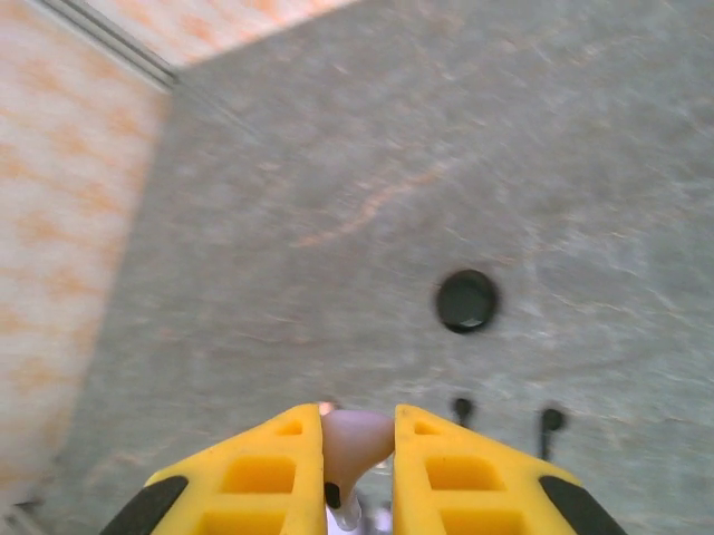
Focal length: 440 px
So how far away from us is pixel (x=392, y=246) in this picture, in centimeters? It's 39.1 centimeters away.
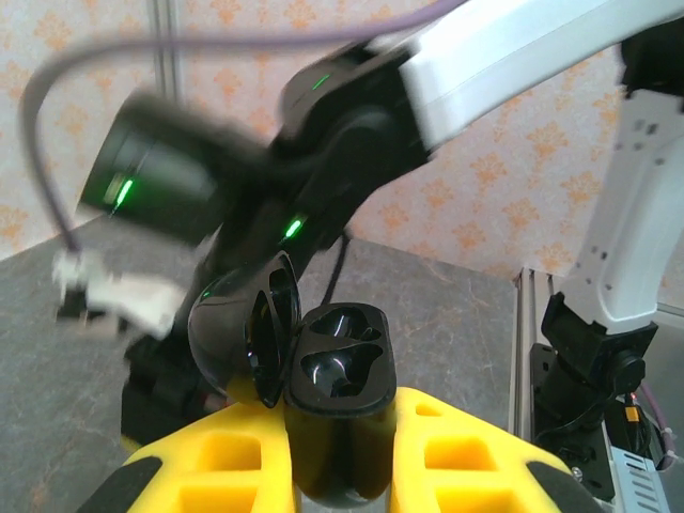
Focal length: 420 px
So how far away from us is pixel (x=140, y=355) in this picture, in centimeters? It's 22.6 centimeters away.
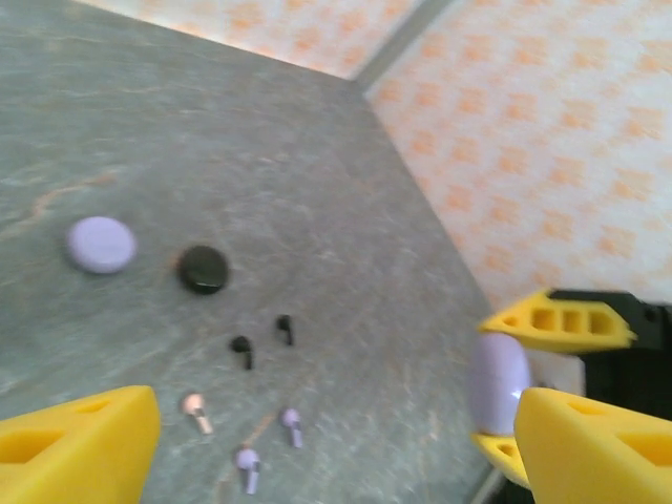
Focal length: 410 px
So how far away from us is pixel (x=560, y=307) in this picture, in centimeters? It's 19.7 centimeters away.
